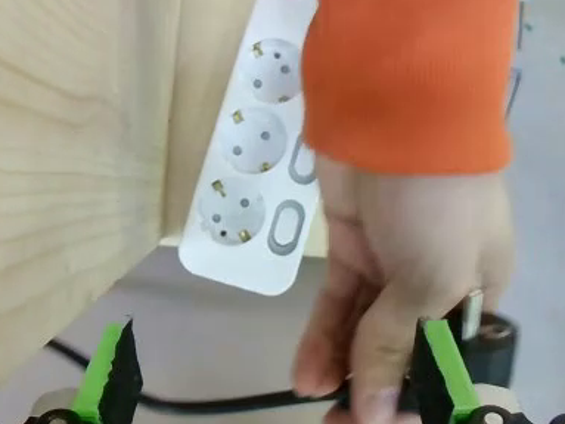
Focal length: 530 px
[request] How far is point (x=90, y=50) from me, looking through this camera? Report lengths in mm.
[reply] ~149 mm
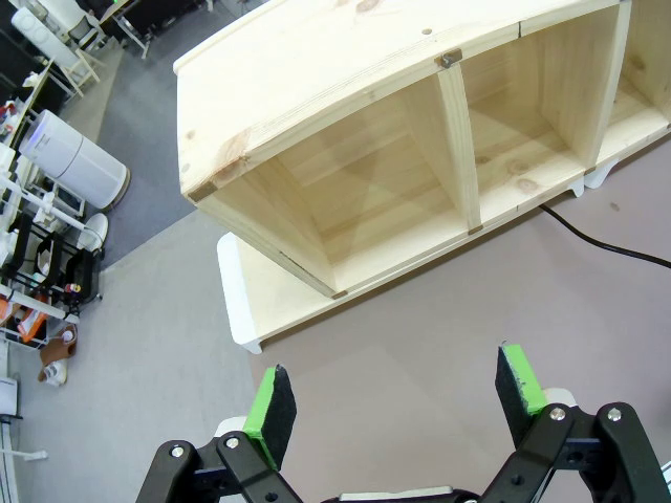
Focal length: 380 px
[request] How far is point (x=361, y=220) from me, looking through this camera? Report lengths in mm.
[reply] ~506 mm
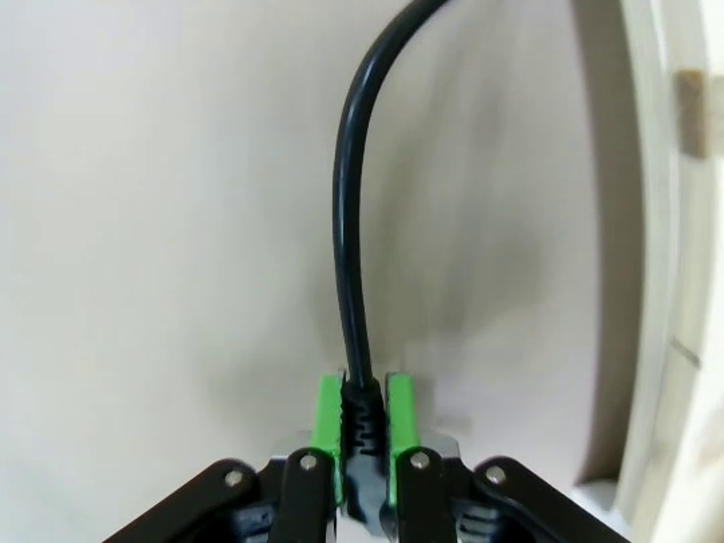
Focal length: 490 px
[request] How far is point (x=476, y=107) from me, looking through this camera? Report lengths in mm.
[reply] ~146 mm
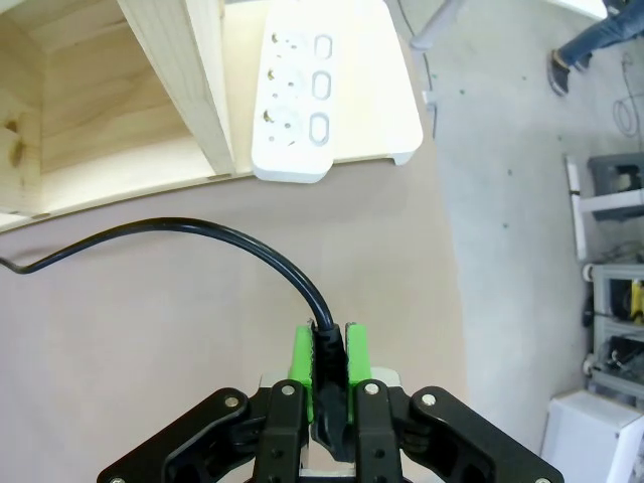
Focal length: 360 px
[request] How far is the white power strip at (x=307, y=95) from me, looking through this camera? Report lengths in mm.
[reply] ~300 mm
